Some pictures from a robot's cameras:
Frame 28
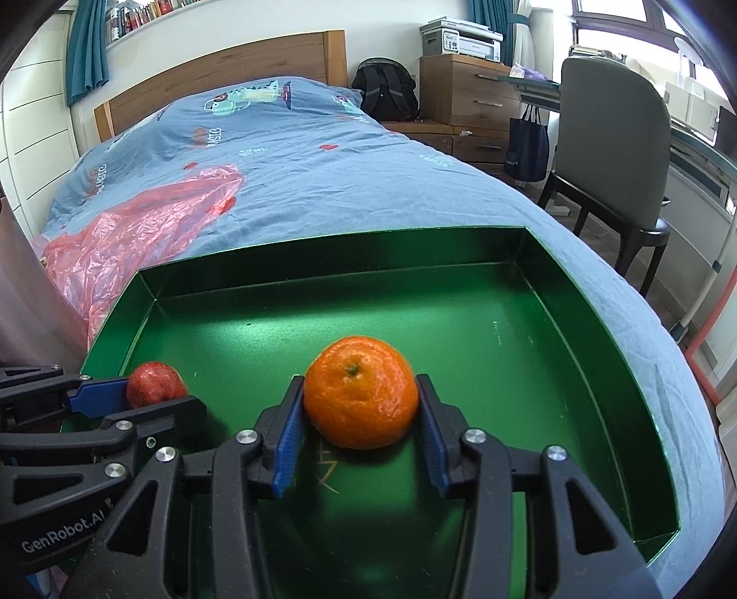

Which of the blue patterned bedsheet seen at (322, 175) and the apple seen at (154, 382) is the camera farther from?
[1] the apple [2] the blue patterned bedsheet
[2] the blue patterned bedsheet
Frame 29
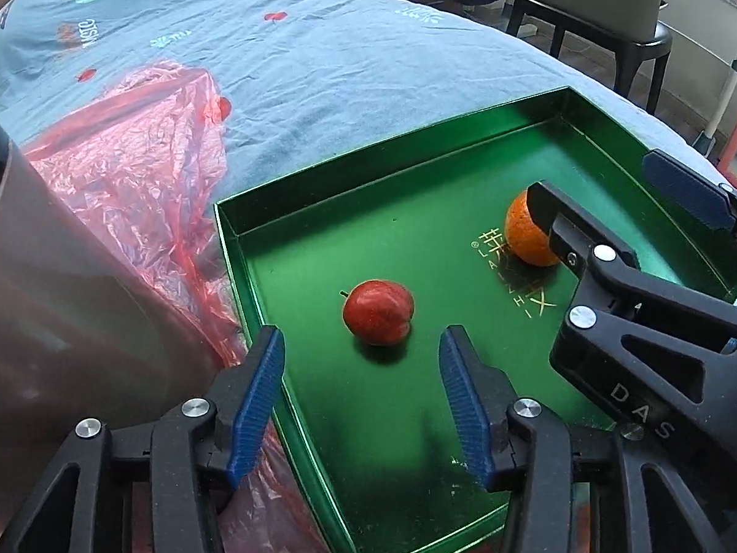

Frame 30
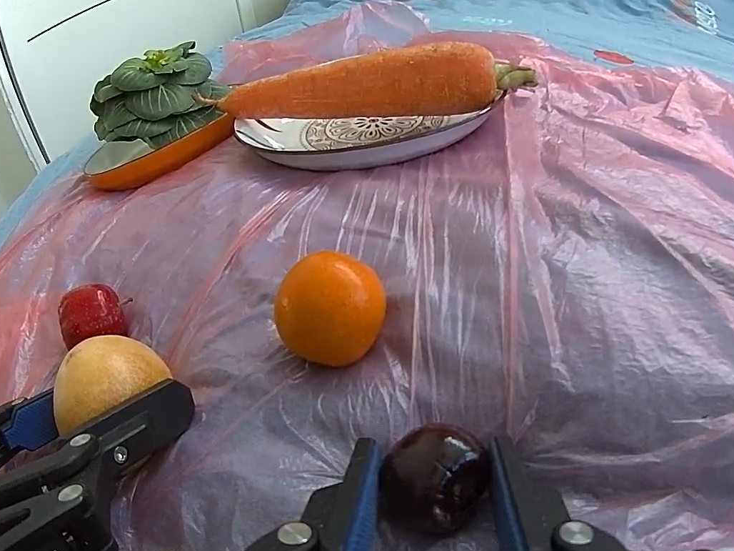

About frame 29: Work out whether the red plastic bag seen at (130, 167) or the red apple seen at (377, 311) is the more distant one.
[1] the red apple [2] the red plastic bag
[2] the red plastic bag
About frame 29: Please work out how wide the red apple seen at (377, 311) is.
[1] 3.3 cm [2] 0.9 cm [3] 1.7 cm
[1] 3.3 cm
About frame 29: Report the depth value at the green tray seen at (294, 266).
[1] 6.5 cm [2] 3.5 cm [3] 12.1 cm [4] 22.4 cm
[4] 22.4 cm
